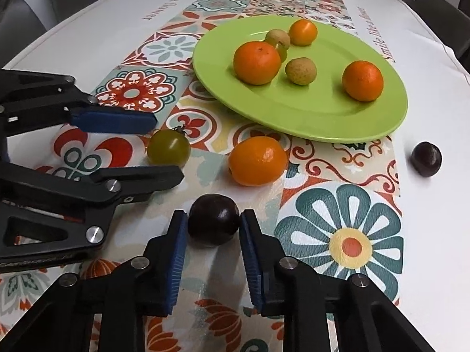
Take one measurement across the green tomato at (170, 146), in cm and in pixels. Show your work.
True size ≈ 2.7 cm
Edge pixels: (148, 145), (190, 148)
Apparent size = √((190 - 148)² + (148 - 145)²) = 42 px
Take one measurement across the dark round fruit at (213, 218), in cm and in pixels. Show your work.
True size ≈ 2.7 cm
Edge pixels: (212, 245), (215, 193)
Apparent size = √((215 - 212)² + (245 - 193)²) = 52 px
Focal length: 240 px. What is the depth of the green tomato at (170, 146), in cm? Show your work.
Depth = focal length × true size / apparent size = 240 × 2.7 / 42 = 15.4 cm
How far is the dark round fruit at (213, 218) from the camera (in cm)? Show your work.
Depth = focal length × true size / apparent size = 240 × 2.7 / 52 = 12.5 cm
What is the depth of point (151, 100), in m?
0.211
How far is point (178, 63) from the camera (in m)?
0.249
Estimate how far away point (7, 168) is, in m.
0.076
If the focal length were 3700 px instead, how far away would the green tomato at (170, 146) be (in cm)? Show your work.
Depth = focal length × true size / apparent size = 3700 × 2.7 / 42 = 237.9 cm
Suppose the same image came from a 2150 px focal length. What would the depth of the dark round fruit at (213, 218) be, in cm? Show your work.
Depth = focal length × true size / apparent size = 2150 × 2.7 / 52 = 111.6 cm
